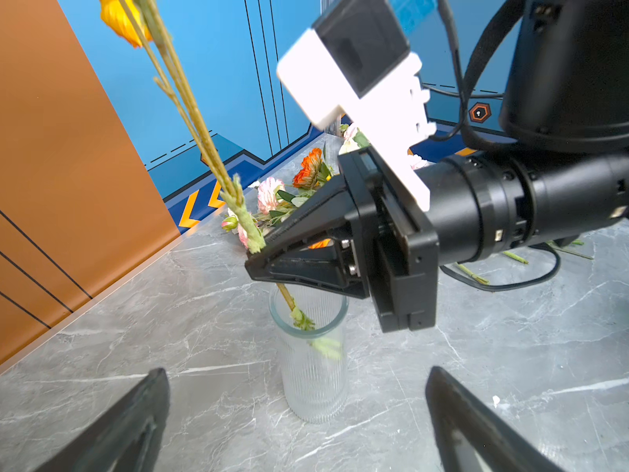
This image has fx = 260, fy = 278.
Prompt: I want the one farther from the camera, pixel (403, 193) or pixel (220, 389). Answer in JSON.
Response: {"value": "pixel (220, 389)"}

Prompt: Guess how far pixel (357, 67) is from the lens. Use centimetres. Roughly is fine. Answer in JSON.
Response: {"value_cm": 10}

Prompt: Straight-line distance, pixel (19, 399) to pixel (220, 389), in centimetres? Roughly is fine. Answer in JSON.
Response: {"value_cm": 30}

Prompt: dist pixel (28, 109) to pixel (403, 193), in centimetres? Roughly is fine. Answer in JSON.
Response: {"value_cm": 50}

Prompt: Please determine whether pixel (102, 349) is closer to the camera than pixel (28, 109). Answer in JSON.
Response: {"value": false}

